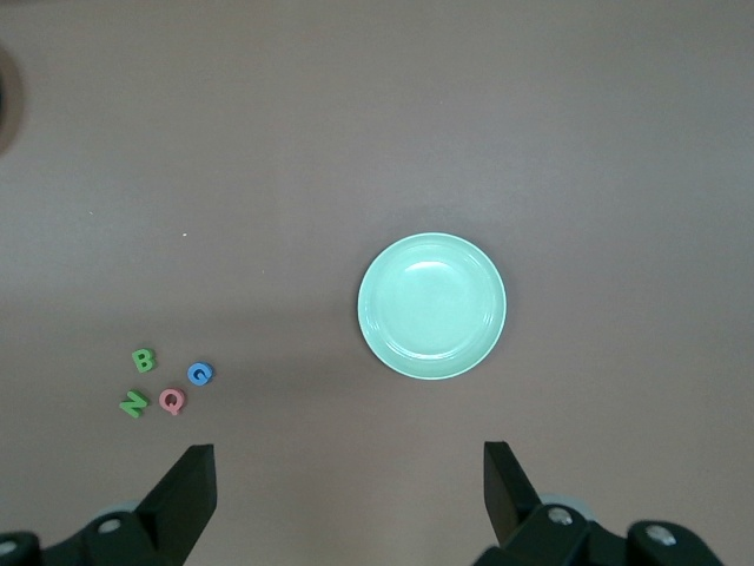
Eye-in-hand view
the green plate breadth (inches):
7.8
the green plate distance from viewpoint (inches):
24.7
